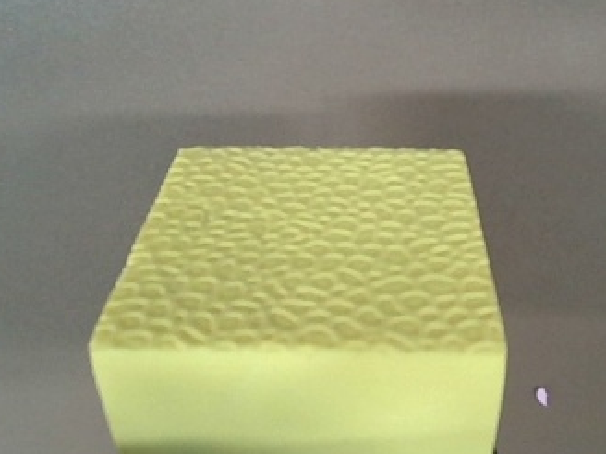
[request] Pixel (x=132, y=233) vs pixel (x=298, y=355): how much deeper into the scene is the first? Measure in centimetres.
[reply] around 14.9cm
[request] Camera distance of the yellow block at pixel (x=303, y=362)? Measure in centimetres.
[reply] around 10.3cm
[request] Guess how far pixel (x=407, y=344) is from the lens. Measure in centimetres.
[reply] around 10.2cm
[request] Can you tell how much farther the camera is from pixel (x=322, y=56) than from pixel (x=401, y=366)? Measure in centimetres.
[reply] around 11.6cm
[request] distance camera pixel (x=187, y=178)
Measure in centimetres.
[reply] around 14.4cm
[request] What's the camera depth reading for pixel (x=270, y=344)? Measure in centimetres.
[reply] around 10.4cm
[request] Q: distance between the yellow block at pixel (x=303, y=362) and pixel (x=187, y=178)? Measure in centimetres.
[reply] around 5.5cm
